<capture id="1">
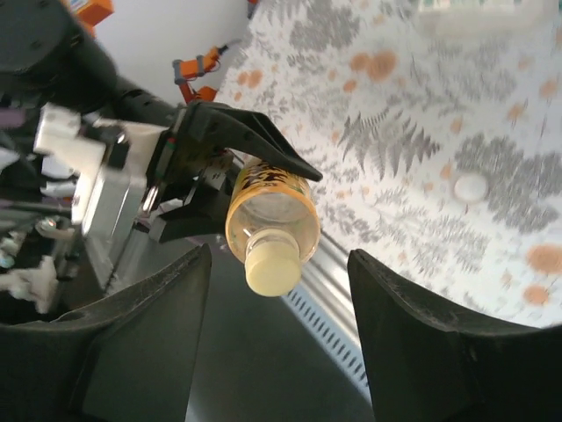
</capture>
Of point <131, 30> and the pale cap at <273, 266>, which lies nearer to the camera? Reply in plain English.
I'd say the pale cap at <273, 266>.
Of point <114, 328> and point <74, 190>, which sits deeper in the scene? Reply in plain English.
Point <74, 190> is more distant.
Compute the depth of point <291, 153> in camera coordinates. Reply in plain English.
Roughly 29.1 cm from the viewpoint.
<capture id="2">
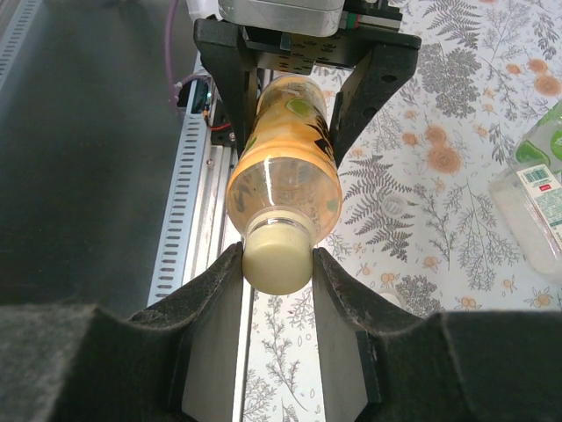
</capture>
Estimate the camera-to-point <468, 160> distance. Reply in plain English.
I'd estimate 48.6 cm.
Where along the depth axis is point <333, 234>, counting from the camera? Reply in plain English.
Close to 45.4 cm.
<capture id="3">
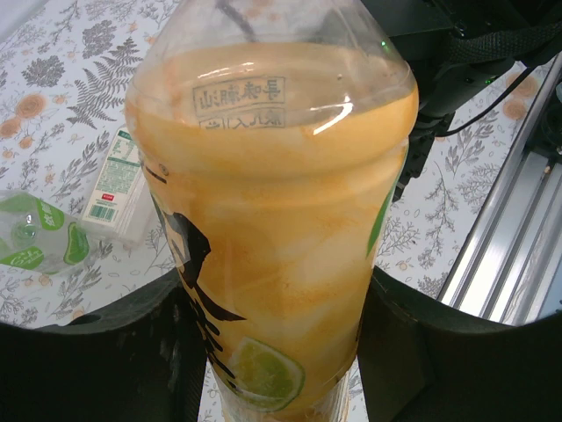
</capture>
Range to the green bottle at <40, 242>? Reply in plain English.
Around 31.2 cm.
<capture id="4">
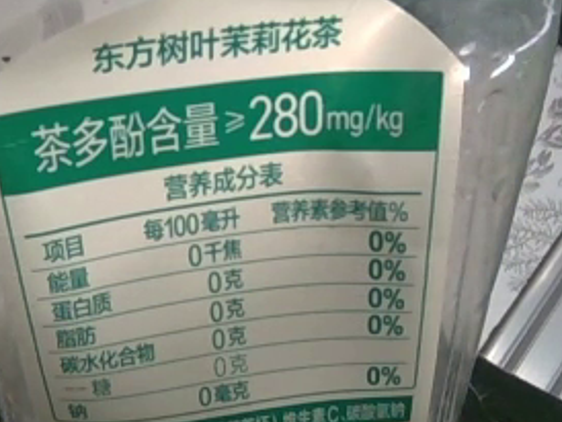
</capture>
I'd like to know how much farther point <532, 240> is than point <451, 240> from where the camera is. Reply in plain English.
Roughly 40.7 cm.
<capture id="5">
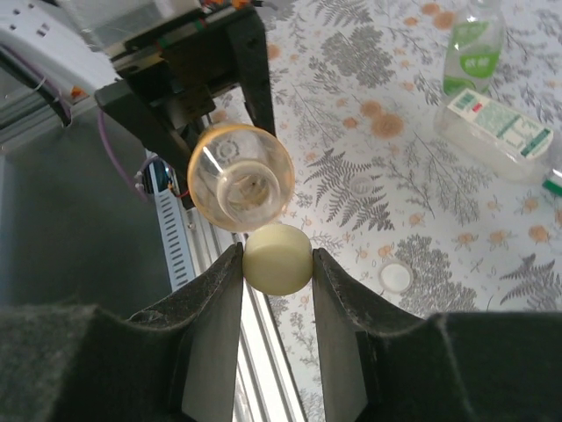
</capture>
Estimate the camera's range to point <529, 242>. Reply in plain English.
About 39.8 cm from the camera.
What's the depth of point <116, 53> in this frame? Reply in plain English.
19.9 cm from the camera.
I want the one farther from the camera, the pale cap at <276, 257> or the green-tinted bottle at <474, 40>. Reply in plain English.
The green-tinted bottle is further away.
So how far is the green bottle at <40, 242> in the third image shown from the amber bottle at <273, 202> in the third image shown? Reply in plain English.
Approximately 32.8 cm.
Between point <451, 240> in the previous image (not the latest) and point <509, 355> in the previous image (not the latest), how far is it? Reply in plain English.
Close to 40.3 cm.
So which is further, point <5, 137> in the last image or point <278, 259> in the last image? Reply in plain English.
That's point <5, 137> in the last image.
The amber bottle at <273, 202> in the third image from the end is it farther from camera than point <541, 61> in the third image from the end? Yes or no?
No.
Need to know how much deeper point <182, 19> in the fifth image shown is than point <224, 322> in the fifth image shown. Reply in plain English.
Roughly 12.8 cm.
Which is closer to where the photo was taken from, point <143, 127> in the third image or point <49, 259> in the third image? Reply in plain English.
Looks like point <143, 127> in the third image.
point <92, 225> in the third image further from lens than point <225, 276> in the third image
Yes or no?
Yes.
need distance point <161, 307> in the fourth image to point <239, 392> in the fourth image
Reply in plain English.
That's roughly 1.3 cm.
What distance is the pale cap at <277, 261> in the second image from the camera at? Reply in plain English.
Roughly 13.6 cm.
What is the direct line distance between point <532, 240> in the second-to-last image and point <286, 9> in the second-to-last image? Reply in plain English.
About 44.7 cm, straight-line.
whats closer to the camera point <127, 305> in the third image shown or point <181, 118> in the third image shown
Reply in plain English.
Point <181, 118> in the third image shown is closer to the camera.
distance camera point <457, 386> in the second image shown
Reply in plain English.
Roughly 3.4 cm.
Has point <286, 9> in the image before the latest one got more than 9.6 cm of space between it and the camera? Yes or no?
No.
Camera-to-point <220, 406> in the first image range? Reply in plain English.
Somewhere near 63.5 cm.
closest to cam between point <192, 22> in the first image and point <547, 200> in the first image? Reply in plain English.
Point <547, 200> in the first image is closer to the camera.
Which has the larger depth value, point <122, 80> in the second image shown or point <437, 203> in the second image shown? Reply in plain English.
The more distant is point <122, 80> in the second image shown.
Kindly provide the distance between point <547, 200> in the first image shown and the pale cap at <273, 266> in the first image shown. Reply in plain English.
33.5 cm or so.
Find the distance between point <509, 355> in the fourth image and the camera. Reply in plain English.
Roughly 46.0 cm from the viewpoint.
